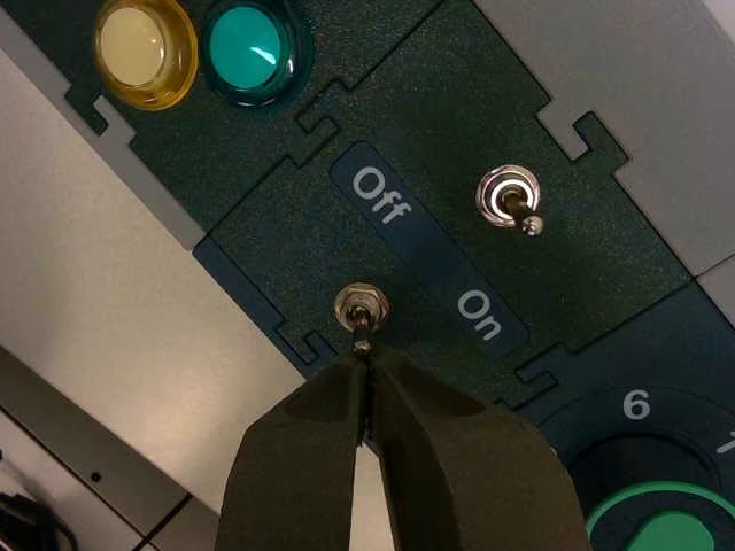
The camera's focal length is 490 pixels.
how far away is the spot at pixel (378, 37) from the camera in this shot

128 mm, roughly.

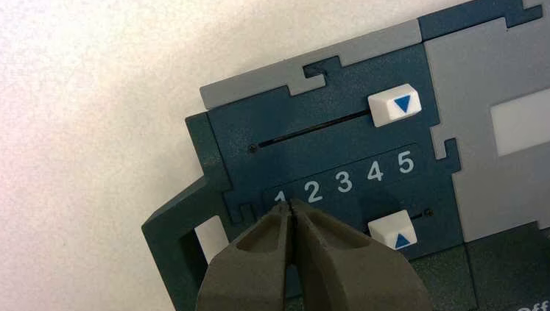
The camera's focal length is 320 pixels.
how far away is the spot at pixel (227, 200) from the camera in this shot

147 mm, roughly.

